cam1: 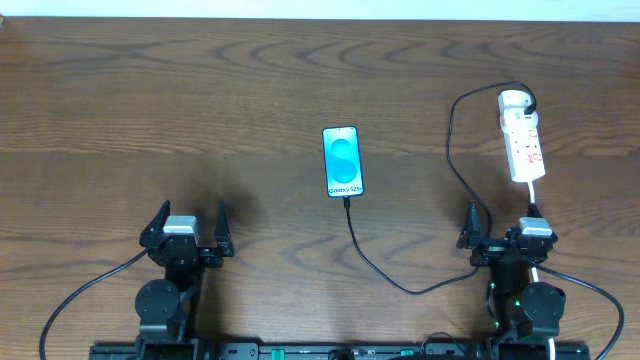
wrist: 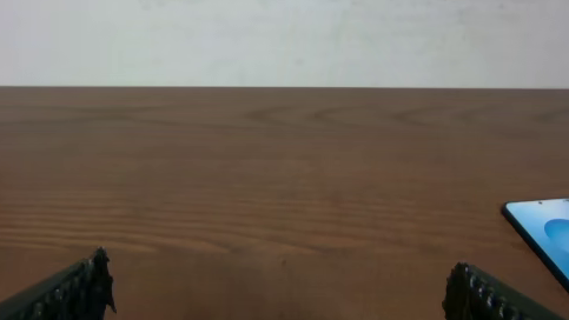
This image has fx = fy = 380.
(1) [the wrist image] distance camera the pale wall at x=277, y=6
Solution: 0.55 meters
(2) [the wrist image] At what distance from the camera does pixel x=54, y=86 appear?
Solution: 0.60 meters
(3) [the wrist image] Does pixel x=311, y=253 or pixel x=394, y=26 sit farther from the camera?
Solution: pixel x=394, y=26
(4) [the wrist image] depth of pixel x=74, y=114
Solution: 0.53 meters
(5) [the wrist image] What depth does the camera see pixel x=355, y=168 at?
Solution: 0.43 meters
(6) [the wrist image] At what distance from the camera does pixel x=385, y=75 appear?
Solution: 0.61 meters
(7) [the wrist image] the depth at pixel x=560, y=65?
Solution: 0.61 meters
